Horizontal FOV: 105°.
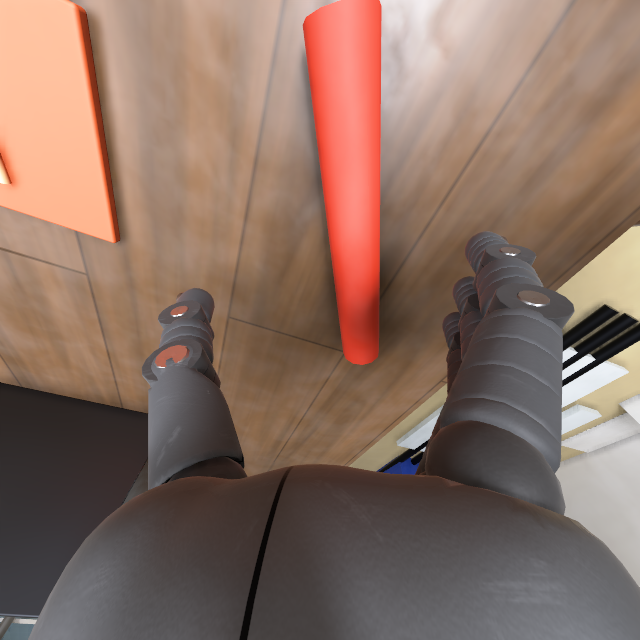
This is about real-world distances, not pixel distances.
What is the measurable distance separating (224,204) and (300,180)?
6.0cm

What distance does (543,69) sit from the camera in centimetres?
13.1

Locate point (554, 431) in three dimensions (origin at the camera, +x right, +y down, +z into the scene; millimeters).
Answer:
(40, 19, 41)

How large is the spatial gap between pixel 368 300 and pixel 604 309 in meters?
1.548

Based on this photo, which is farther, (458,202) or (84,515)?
(84,515)

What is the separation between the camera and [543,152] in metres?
0.153

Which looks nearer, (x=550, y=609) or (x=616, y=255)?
(x=550, y=609)

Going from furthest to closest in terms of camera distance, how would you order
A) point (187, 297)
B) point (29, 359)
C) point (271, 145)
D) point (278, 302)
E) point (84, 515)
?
point (29, 359) > point (84, 515) > point (278, 302) > point (271, 145) > point (187, 297)

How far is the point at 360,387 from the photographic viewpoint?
31.3 centimetres

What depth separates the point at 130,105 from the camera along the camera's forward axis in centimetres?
14.7

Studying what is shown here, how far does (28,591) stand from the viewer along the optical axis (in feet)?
0.756

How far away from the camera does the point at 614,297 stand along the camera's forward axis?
1.095m

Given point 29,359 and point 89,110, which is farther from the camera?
point 29,359

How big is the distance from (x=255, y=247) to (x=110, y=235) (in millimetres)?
113

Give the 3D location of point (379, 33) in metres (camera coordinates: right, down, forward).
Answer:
(0.027, -0.129, 0.109)

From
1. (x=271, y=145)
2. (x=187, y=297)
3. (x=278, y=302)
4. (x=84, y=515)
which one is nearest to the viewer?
(x=187, y=297)

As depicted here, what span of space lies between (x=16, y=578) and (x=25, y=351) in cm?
22.9

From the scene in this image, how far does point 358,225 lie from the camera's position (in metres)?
0.151

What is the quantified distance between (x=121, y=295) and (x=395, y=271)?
0.261m

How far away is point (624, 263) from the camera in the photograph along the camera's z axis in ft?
3.264

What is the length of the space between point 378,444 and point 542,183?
7.432 feet

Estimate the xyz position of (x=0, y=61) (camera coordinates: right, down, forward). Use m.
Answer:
(-0.174, -0.141, 0.132)

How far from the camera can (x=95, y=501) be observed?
288 millimetres
